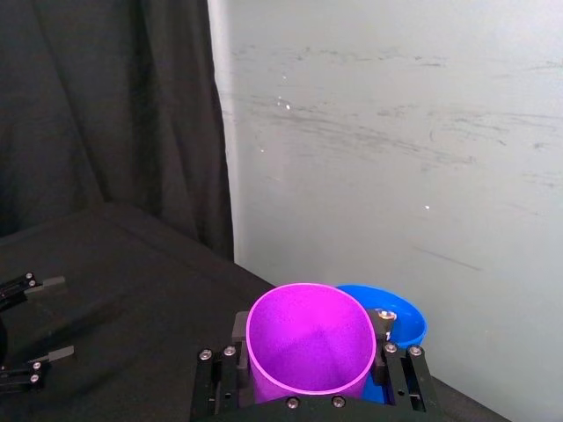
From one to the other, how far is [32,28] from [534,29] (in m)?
0.755

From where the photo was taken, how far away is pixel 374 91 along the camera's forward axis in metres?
0.596

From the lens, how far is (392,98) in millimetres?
578

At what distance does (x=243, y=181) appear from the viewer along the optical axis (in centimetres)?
93.1

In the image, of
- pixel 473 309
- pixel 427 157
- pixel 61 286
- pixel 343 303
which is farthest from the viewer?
pixel 473 309

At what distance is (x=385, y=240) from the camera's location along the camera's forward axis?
697mm

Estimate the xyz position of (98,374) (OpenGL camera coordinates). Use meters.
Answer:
(-0.202, -0.181, -0.380)

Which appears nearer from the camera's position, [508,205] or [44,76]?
[508,205]

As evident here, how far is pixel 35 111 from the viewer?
24.60 inches

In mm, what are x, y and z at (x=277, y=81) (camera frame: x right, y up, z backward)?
(-7, 274, -728)

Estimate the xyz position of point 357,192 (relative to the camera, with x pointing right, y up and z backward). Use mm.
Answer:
(154, 37, -698)

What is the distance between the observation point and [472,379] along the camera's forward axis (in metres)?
0.684

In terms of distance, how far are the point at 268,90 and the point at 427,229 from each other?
1.421 feet

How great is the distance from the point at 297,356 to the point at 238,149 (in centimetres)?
77.9

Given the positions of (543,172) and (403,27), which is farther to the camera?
(403,27)

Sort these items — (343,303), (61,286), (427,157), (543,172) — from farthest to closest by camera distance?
(427,157) → (543,172) → (61,286) → (343,303)

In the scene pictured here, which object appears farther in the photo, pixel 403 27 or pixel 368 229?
pixel 368 229

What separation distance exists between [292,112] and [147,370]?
1.801 feet

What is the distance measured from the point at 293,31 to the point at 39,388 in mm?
655

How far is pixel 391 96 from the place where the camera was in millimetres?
578

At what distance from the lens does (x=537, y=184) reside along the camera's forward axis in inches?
19.15

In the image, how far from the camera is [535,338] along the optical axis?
22.47 inches

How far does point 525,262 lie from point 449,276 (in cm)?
12.9
